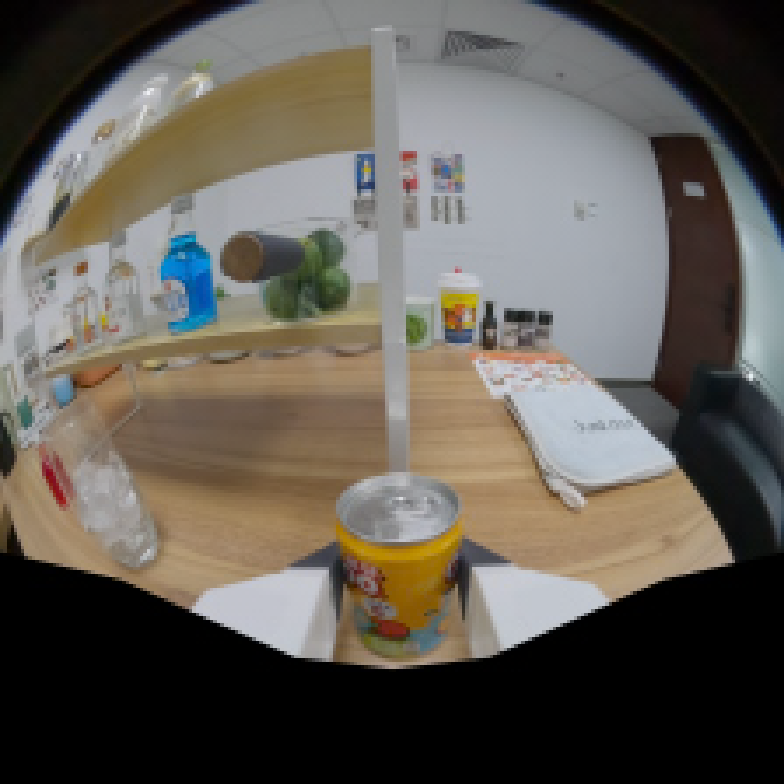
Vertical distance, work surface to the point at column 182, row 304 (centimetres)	17.9
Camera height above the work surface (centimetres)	19.3
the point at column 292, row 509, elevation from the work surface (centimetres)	0.0
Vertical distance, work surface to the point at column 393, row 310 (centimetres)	16.6
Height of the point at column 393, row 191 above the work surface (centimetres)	22.2
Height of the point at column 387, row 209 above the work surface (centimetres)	21.3
